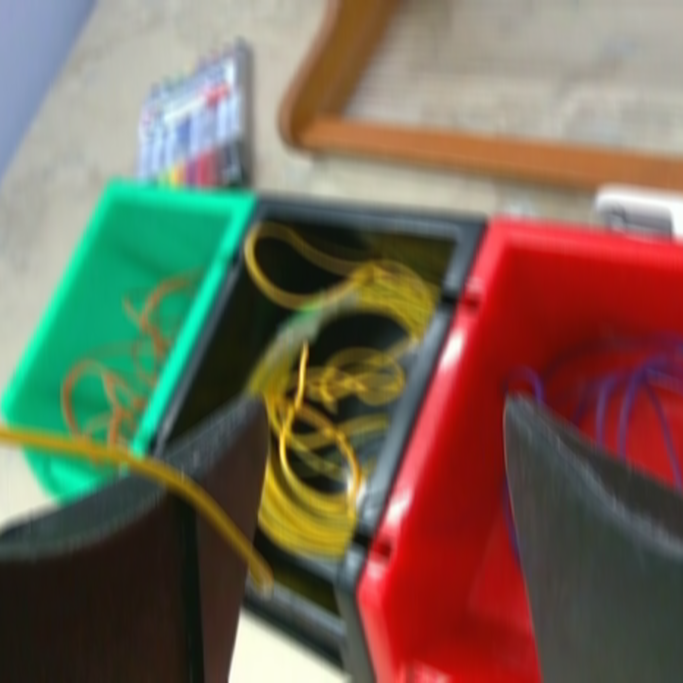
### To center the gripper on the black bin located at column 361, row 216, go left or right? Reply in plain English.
Left, I think.

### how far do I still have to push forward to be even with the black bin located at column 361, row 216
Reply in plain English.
Around 12.7 centimetres to go.

